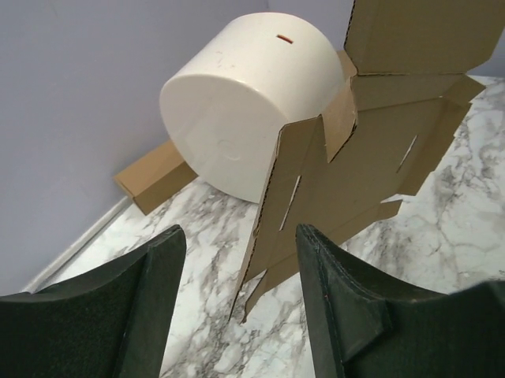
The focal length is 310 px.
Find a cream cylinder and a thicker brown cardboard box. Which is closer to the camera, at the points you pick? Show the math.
Cream cylinder: pixel (269, 74), depth: about 35.4 cm
Thicker brown cardboard box: pixel (374, 146), depth: about 25.6 cm
Depths: 25.6 < 35.4
Closer: thicker brown cardboard box
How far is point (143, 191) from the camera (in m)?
0.550
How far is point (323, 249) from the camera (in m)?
0.107
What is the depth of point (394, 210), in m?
0.406
